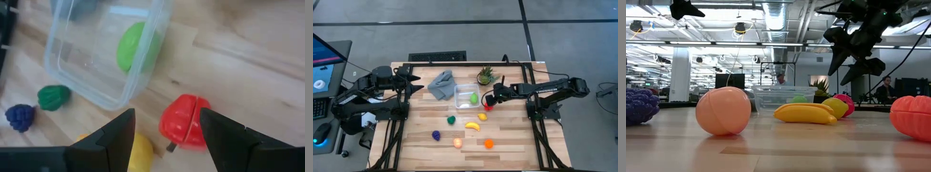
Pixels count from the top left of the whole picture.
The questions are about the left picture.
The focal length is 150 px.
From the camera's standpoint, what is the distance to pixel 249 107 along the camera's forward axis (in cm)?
16.8

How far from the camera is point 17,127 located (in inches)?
13.44

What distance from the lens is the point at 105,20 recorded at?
27.0 centimetres

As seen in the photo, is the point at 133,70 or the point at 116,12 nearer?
the point at 133,70

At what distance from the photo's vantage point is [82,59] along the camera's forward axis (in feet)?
0.972

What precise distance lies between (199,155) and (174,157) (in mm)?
33

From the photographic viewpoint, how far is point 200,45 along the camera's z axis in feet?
0.635

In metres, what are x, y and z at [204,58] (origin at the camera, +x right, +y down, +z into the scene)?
(0.063, -0.035, 0.191)

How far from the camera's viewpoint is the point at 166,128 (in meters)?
0.160

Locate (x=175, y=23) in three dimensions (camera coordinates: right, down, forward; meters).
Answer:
(0.030, -0.085, 0.210)

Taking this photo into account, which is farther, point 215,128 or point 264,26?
point 264,26

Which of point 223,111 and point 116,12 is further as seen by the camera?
point 116,12

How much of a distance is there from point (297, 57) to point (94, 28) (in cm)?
29.3

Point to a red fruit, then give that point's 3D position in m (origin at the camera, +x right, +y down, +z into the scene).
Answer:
[183, 125], at (0.029, 0.037, 0.150)

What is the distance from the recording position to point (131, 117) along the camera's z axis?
0.298ft

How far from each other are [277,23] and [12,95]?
0.595 metres

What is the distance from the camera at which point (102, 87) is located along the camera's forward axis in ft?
0.881

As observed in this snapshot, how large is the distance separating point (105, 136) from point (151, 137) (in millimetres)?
164
